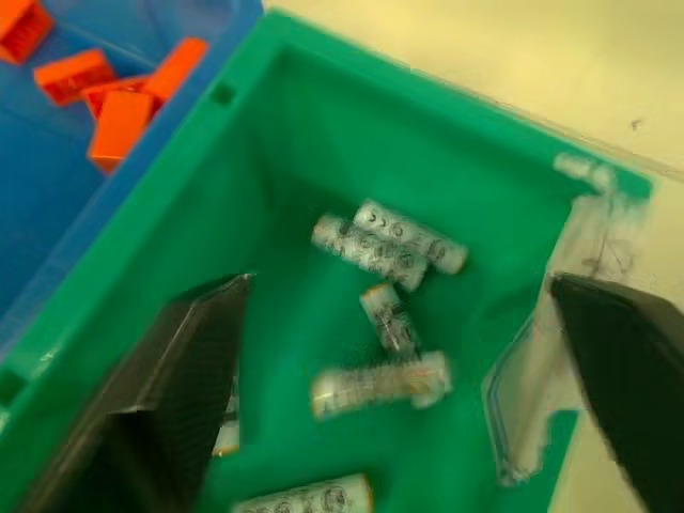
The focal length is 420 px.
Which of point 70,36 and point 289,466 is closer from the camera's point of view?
point 289,466

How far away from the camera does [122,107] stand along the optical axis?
0.626ft

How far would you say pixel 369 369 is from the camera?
0.566 ft

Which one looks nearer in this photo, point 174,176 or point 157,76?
point 174,176

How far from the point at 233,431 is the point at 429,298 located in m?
0.100

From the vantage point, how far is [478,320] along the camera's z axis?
0.589 feet

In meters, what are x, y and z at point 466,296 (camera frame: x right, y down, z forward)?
(0.058, 0.018, 0.189)

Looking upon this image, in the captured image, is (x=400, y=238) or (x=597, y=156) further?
(x=400, y=238)

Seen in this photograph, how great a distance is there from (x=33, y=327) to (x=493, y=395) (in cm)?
12.5

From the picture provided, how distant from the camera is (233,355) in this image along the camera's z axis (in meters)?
0.083

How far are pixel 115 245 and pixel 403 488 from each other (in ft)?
0.445

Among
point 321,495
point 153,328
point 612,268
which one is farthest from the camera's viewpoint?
point 321,495

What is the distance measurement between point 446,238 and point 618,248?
8.5 centimetres

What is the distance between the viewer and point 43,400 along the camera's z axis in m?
0.099

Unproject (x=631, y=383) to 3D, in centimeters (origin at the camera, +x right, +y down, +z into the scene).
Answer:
(5.1, 2.2, 7.1)

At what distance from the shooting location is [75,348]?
0.328 ft

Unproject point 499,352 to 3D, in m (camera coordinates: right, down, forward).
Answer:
(0.056, 0.033, 0.144)

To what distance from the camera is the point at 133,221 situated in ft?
0.350

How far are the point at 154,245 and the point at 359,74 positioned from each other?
7.5 centimetres

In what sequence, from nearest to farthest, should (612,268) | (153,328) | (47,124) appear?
(153,328), (612,268), (47,124)

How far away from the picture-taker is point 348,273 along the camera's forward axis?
19.3 cm

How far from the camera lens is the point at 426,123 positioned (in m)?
0.125

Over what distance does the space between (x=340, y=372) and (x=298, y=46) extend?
123 millimetres
